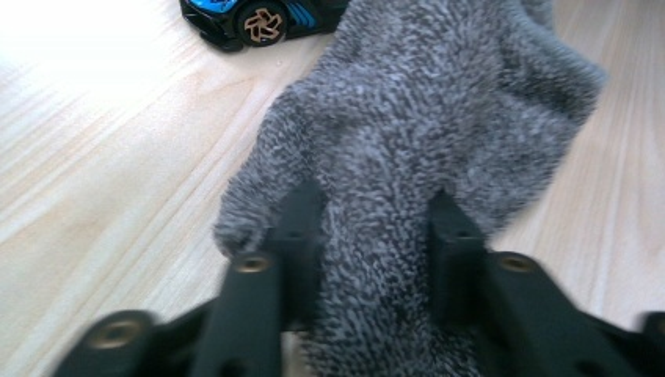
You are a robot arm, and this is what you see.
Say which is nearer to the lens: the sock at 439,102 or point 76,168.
the sock at 439,102
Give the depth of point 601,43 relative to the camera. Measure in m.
roughly 0.17 m
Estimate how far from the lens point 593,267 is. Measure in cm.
roughly 12 cm
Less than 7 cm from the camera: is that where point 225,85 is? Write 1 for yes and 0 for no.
0
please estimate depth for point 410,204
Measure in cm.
roughly 8 cm
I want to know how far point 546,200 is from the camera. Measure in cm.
roughly 13 cm
